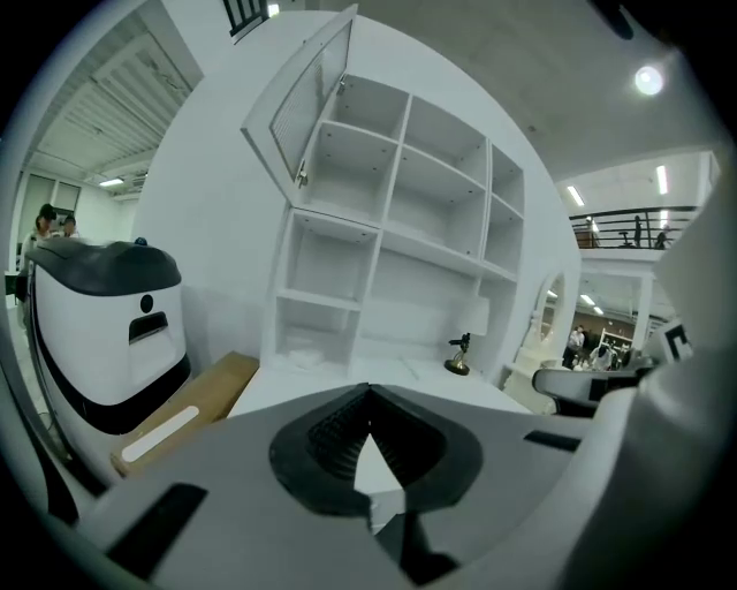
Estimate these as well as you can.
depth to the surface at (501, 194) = 0.79 metres.
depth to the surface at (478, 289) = 0.93 metres.
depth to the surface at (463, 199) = 0.72 metres.
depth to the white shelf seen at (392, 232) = 0.53 metres.
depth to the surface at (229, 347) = 0.73 metres.
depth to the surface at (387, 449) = 0.08 metres.
